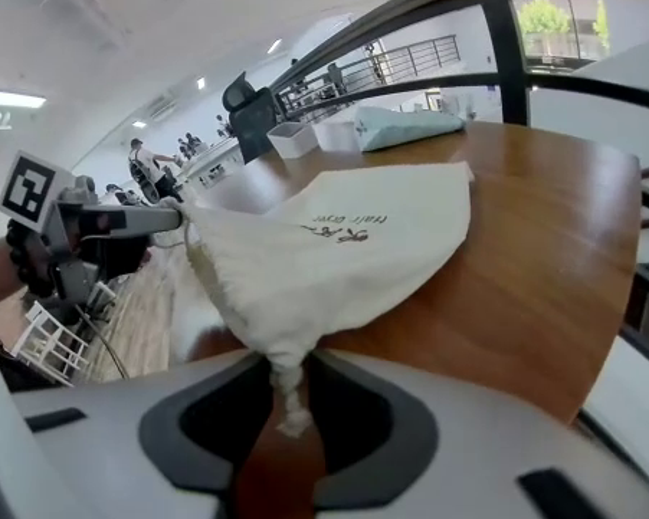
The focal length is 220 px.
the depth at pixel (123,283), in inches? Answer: 98.6 inches.
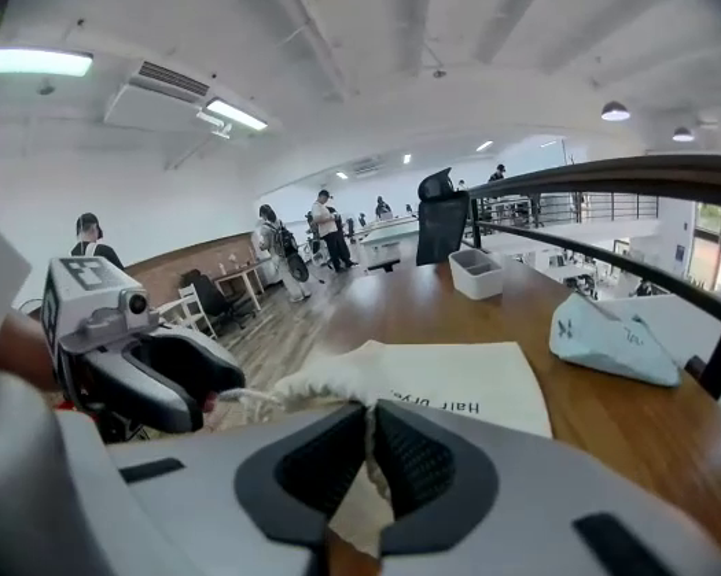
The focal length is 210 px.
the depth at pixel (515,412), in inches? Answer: 6.2 inches.
